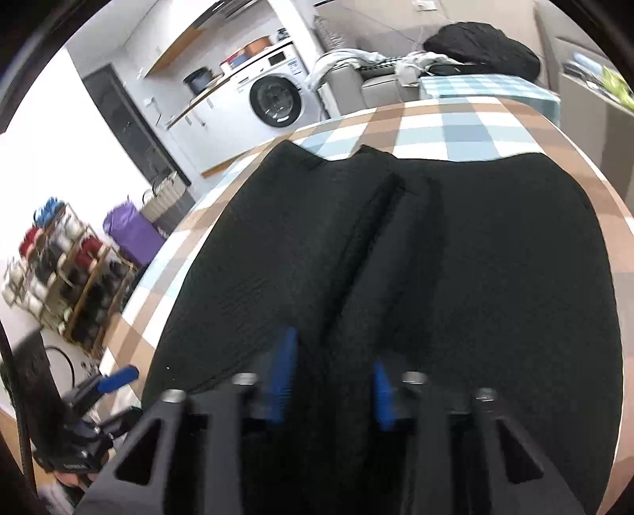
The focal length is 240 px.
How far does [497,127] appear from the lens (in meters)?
0.211

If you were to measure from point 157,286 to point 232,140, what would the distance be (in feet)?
7.609

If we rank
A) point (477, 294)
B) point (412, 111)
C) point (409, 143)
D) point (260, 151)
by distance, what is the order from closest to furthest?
point (477, 294)
point (409, 143)
point (412, 111)
point (260, 151)

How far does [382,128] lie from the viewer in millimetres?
322

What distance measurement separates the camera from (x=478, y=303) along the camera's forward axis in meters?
0.112

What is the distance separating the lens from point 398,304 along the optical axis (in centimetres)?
13.5

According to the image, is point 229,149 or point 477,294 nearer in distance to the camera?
point 477,294

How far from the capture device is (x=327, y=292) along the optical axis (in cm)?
14.7

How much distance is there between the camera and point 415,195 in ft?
0.590

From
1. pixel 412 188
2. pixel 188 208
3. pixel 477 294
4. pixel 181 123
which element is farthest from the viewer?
pixel 181 123

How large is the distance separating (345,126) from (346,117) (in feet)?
0.207

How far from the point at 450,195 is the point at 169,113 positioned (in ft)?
10.839

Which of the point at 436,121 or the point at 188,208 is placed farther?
the point at 188,208

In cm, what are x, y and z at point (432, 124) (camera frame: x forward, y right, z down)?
(26.8, 14.8, -21.0)

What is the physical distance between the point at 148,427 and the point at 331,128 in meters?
0.510

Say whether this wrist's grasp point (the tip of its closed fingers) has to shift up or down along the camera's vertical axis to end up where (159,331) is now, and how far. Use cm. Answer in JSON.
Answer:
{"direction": "down", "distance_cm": 3.7}

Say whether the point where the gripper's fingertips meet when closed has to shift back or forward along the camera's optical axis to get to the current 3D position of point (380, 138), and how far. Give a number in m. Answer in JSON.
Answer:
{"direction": "forward", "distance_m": 0.171}

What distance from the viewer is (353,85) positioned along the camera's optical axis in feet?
4.042

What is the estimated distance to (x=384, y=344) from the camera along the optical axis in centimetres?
12.4

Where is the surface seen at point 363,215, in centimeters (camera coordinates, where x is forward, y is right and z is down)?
(17.0, 2.7, -4.3)

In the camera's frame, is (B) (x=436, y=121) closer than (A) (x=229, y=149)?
Yes

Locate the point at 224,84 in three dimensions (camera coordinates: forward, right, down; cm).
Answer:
(151.3, -91.7, -169.7)

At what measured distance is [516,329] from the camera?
0.094m

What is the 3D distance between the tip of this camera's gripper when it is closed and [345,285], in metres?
0.038

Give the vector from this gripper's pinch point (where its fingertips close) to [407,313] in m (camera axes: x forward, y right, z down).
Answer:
(0.003, 0.045, -0.014)

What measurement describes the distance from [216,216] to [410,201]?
326 mm

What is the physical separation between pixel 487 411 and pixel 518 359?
5.4 cm
